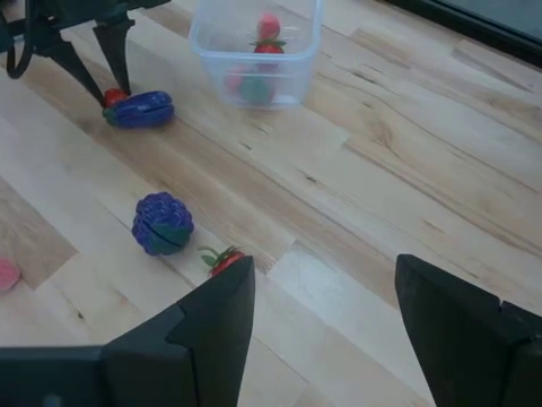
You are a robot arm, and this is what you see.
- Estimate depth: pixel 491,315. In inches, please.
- 2.5 inches, roughly.
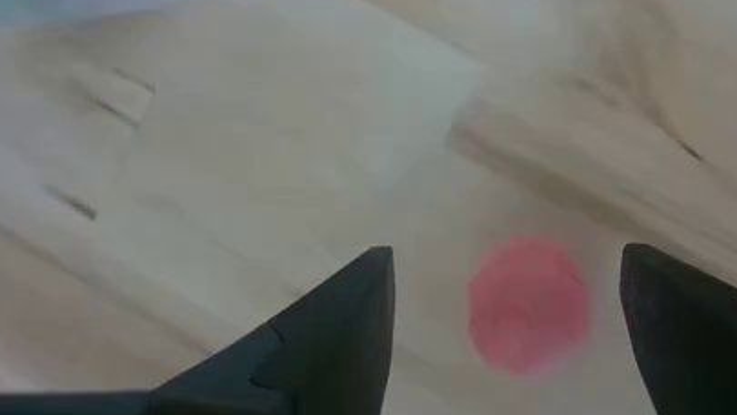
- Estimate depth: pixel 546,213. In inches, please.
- 5.5 inches, roughly.
